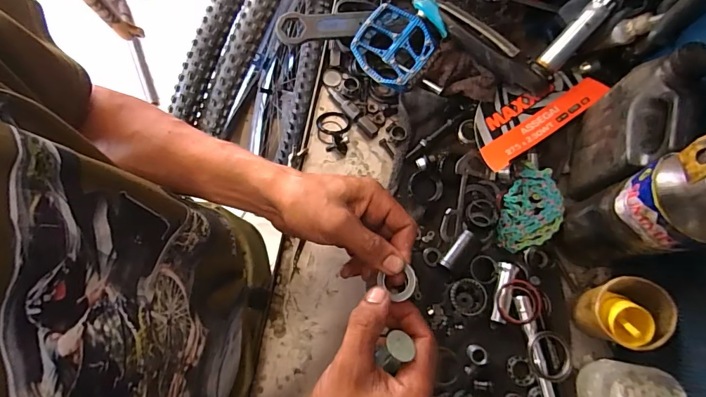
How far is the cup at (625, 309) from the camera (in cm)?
44.6
